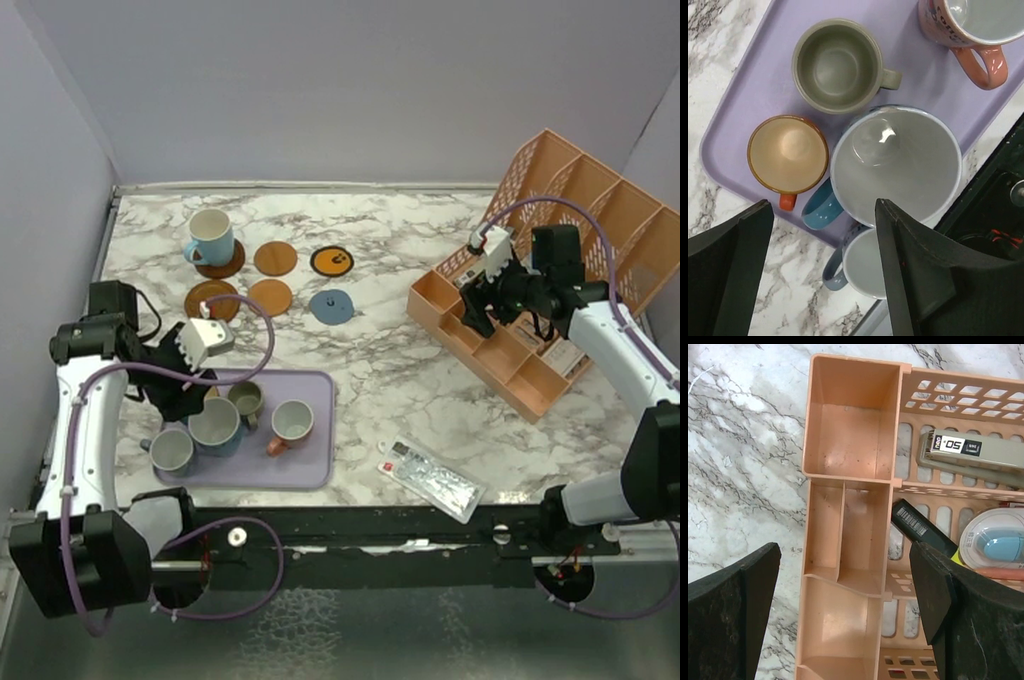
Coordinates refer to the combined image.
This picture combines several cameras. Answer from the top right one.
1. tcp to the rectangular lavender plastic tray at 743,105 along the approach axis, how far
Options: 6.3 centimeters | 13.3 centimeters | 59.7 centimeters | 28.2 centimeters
13.3 centimeters
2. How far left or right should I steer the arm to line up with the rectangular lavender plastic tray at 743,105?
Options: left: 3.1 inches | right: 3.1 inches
left: 3.1 inches
